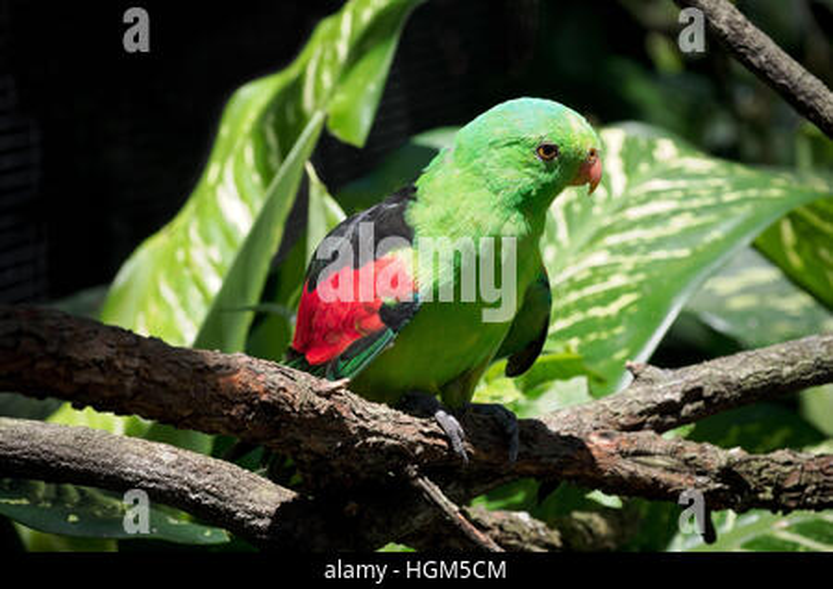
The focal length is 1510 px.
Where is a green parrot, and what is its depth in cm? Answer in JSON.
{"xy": [447, 269], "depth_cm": 77.5}
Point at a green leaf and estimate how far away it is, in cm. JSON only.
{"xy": [256, 252], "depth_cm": 96.3}
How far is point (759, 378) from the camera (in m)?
0.841
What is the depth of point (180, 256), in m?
1.079
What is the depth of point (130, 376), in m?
0.616
